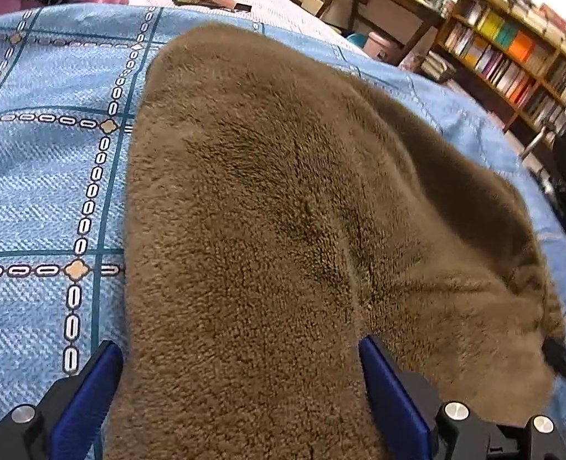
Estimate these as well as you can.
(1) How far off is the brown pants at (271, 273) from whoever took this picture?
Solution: Roughly 3.7 inches.
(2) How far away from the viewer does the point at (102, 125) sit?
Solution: Roughly 8.7 inches.
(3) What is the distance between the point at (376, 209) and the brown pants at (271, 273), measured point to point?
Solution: Roughly 2.3 inches.
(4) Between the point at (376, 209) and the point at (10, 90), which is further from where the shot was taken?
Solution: The point at (10, 90).
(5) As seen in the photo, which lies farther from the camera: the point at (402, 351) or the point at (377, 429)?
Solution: The point at (402, 351).
